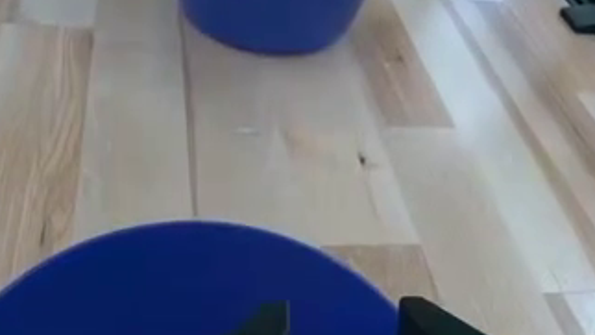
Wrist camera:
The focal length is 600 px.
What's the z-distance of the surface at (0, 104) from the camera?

Its depth is about 26.0cm.

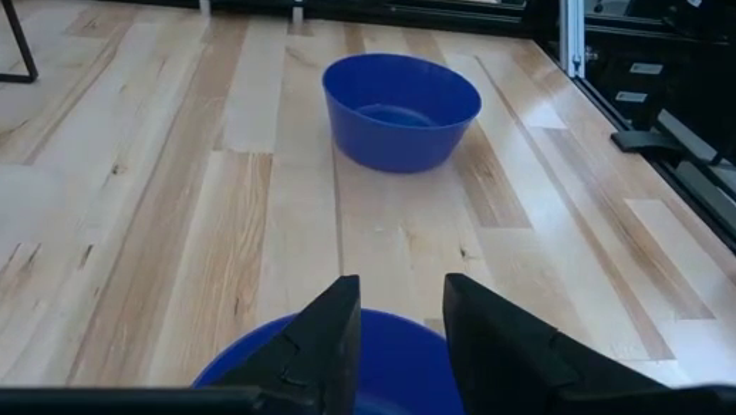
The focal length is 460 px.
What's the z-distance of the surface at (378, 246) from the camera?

Its depth is about 28.1cm.

